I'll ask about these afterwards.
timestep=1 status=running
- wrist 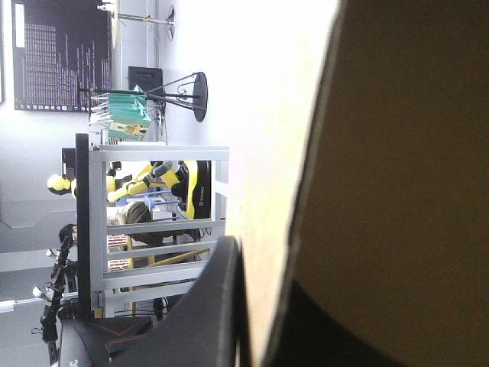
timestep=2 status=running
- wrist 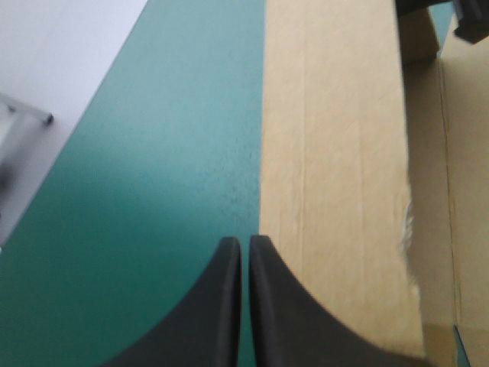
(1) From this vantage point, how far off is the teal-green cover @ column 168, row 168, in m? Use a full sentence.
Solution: Measured from the camera, the teal-green cover @ column 168, row 168 is 0.51 m away.
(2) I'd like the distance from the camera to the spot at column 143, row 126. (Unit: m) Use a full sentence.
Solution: In camera coordinates, the spot at column 143, row 126 has a depth of 0.55 m.
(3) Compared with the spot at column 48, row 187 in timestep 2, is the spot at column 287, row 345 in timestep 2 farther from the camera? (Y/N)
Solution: N.
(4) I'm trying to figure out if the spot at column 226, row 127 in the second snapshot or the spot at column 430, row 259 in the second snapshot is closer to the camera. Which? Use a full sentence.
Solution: Of the spot at column 226, row 127 in the second snapshot and the spot at column 430, row 259 in the second snapshot, the one in front from the camera's view is the spot at column 430, row 259 in the second snapshot.
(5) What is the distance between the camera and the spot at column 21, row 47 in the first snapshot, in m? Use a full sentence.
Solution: Seen from the camera, the spot at column 21, row 47 in the first snapshot lies at a depth of 4.40 m.
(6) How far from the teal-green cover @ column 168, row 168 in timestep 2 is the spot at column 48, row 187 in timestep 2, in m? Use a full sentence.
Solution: distance from the spot at column 48, row 187 in timestep 2 to the teal-green cover @ column 168, row 168 in timestep 2 is roughly 0.23 m
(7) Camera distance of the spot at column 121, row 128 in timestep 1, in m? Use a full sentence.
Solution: The range from the camera to the spot at column 121, row 128 in timestep 1 is 3.16 m.
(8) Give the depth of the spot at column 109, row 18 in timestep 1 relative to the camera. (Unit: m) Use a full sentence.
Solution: From the lens, the spot at column 109, row 18 in timestep 1 is about 4.68 m away.
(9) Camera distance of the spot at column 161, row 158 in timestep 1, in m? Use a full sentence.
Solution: The estimated depth of the spot at column 161, row 158 in timestep 1 from the camera is 1.54 m.
